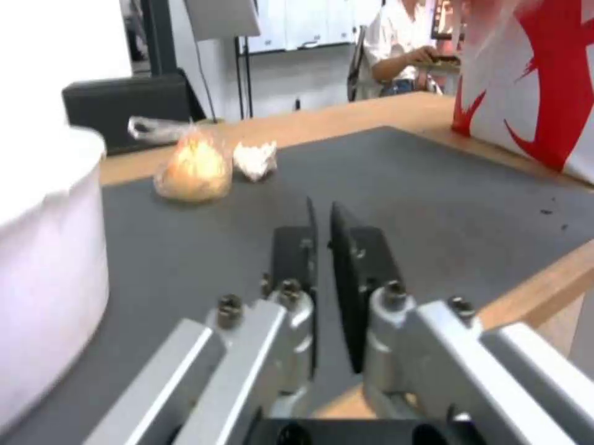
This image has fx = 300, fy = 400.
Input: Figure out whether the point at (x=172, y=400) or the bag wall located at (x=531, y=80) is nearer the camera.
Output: Of the bag wall located at (x=531, y=80) and the point at (x=172, y=400), nearest the camera position is the point at (x=172, y=400).
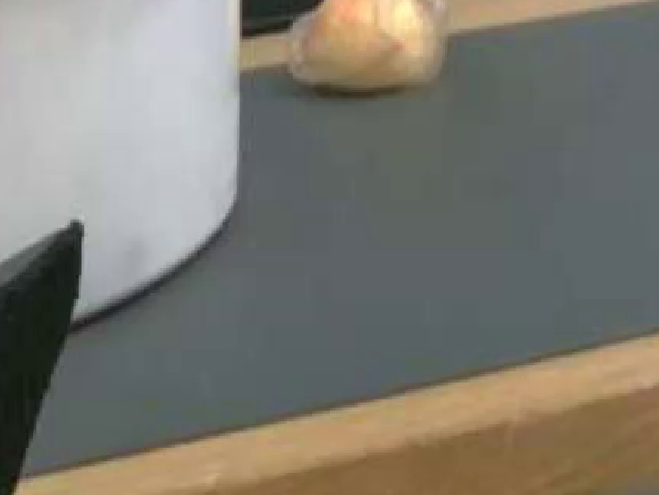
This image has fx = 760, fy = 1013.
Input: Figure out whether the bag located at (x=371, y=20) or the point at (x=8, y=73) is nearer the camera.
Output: Of the point at (x=8, y=73) and the bag located at (x=371, y=20), nearest the camera position is the point at (x=8, y=73).
